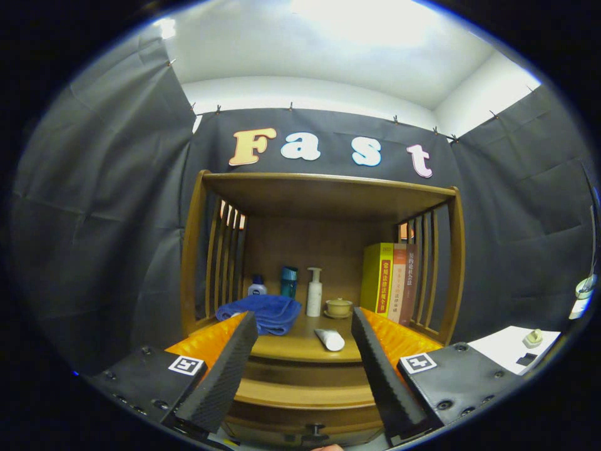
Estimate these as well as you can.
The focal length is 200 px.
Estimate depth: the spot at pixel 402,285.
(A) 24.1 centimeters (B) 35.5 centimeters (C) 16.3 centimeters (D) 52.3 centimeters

D

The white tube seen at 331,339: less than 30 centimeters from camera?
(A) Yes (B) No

B

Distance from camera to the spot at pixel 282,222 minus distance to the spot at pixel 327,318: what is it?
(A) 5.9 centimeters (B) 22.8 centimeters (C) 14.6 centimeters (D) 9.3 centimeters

C

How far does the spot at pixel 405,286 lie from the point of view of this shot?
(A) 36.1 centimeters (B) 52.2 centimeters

B

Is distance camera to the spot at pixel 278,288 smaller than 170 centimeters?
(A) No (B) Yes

B

